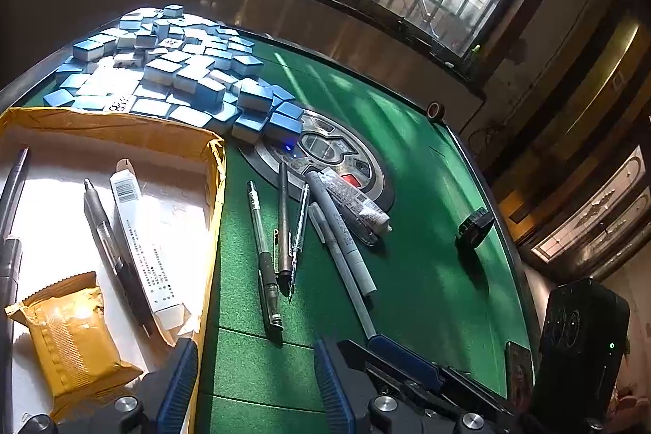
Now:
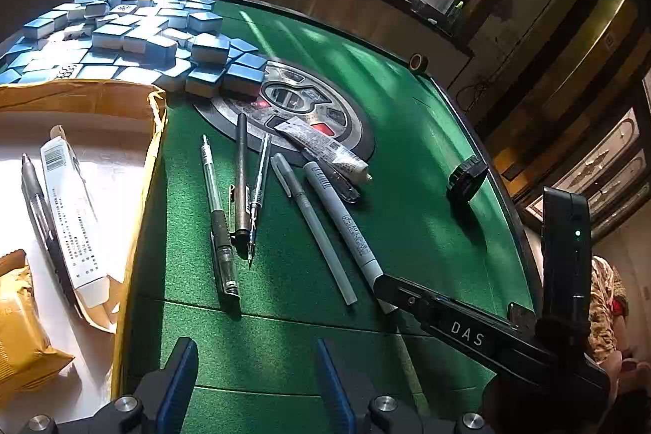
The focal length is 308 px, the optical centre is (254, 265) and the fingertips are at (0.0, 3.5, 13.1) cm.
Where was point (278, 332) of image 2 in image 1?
[311, 359]
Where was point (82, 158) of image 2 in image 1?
[143, 191]
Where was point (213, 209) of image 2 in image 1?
[261, 250]
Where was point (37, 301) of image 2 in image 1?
[106, 319]
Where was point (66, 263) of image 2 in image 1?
[144, 289]
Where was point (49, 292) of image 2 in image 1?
[116, 312]
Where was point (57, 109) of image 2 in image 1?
[114, 139]
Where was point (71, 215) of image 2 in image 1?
[146, 247]
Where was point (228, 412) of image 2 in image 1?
[269, 424]
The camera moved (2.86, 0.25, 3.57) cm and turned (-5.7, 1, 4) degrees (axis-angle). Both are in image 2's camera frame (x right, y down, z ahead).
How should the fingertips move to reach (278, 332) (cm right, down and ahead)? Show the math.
In image 1: (311, 359)
Lens distortion: too large to triangulate
Depth by eye ~ 19.5 cm
Right of the camera = (x - centre x) * depth / focal length = (278 - 254) * 19.5 / 308 = 1.5 cm
Down from the camera = (y - centre y) * depth / focal length = (332 - 265) * 19.5 / 308 = 4.2 cm
From the fingertips = (right, down, depth) - fingertips = (1.5, 4.2, 19.5) - (0.0, 3.5, 13.1) = (1.5, 0.7, 6.4) cm
If I closed now, would that point be between the fingertips? no
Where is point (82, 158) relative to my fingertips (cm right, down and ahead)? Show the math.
In image 1: (143, 191)
Lens distortion: too large to triangulate
Depth by eye ~ 19.9 cm
Right of the camera ~ -13.2 cm
Down from the camera ~ -8.2 cm
From the fingertips = (right, down, depth) - fingertips = (-13.2, -8.2, 19.9) - (0.0, 3.5, 13.1) = (-13.2, -11.7, 6.8) cm
If I closed now, would that point be between the fingertips? no
